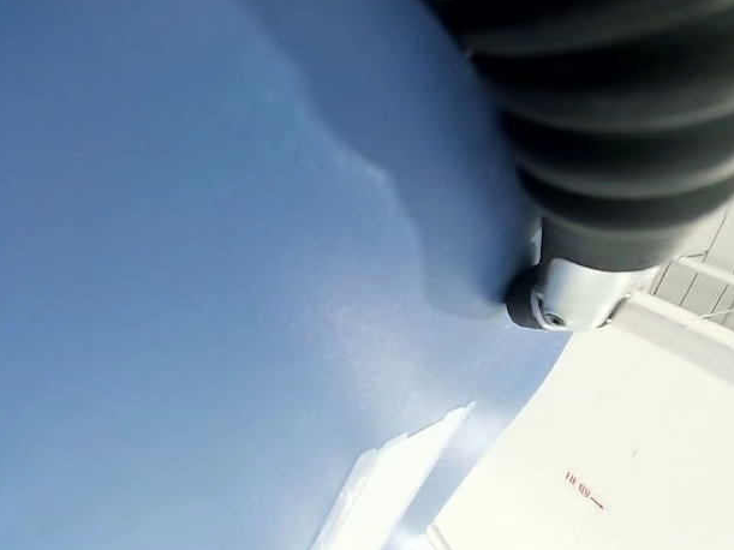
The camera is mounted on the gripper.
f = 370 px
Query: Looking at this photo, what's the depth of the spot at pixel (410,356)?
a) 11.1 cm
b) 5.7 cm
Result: a
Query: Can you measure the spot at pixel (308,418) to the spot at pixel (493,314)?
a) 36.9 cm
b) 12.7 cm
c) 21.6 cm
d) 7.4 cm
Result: d
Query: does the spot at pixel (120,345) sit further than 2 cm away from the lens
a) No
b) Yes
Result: b
